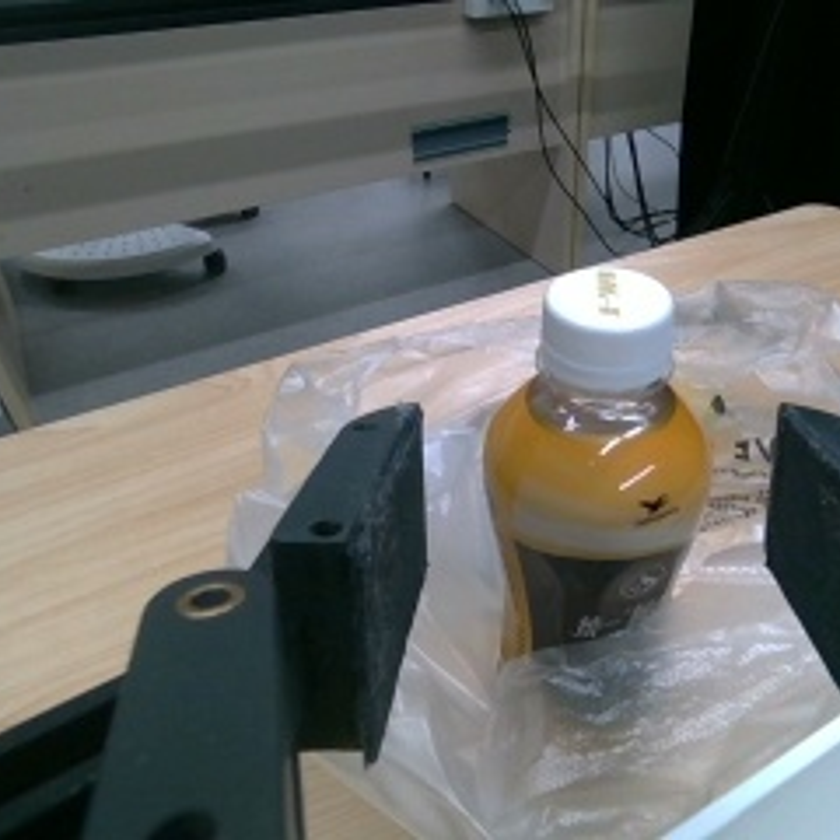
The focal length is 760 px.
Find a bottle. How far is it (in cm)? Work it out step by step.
Location: (593, 446)
Edge pixels: (484, 471), (703, 449)
Size in the image = sqrt((703 - 484)^2 + (471 - 449)^2) = 220 px
True size: about 5.4 cm
Distance = focal length * true size / size in the image = 760 * 5.4 / 220 = 18.7 cm
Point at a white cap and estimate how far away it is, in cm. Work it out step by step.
Location: (607, 306)
Edge pixels: (544, 330), (673, 330)
Size in the image = 673 - 544 = 129 px
True size: about 2.9 cm
Distance = focal length * true size / size in the image = 760 * 2.9 / 129 = 17.1 cm
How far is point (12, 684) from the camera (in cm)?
27.9
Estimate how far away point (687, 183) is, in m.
1.561
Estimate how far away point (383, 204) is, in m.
2.166
